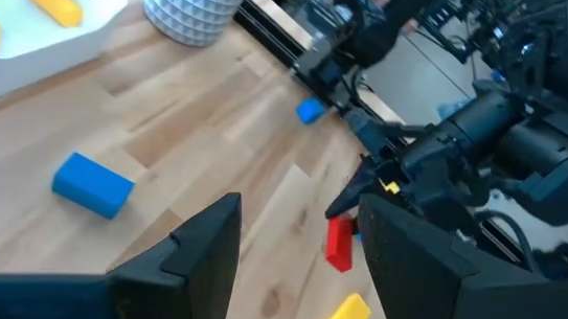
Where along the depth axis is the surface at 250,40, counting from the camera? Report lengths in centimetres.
64
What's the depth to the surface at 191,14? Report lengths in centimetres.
48
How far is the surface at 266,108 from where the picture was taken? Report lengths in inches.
22
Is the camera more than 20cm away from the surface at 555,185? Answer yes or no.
yes
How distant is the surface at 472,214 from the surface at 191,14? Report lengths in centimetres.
44
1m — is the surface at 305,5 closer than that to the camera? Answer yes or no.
no
